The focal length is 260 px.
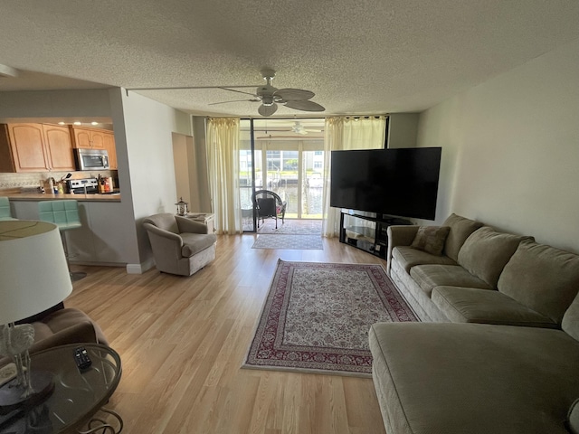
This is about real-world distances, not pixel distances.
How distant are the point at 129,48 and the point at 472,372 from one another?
313 cm

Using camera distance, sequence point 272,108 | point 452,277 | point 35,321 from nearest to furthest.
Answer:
1. point 35,321
2. point 452,277
3. point 272,108

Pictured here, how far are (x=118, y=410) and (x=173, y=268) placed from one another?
6.72 ft

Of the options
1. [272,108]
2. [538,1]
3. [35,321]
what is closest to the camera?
[538,1]

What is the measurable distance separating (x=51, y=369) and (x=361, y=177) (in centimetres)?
424

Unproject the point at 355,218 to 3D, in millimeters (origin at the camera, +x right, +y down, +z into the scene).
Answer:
(1331, 27, 5289)

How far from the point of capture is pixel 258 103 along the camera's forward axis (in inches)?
164

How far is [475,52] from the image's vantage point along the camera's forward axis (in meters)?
2.23

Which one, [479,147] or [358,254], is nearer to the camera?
[479,147]

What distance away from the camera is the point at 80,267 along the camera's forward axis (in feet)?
12.7

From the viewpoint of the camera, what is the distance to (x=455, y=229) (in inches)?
118

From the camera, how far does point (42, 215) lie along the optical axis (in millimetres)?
3371

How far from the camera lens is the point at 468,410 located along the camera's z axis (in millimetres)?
1074

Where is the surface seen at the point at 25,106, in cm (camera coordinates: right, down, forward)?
(-338, -142, 339)

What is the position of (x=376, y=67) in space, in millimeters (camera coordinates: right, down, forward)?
(850, -1458, 2574)

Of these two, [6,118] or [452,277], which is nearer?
[452,277]

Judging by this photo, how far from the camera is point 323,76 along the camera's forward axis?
2.85 meters

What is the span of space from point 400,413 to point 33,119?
4.94 m

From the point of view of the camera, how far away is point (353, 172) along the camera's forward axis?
181 inches

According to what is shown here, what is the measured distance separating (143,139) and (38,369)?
3.17 meters

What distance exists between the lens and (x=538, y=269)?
187 centimetres

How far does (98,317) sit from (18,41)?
241 centimetres

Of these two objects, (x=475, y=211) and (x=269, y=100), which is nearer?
(x=269, y=100)
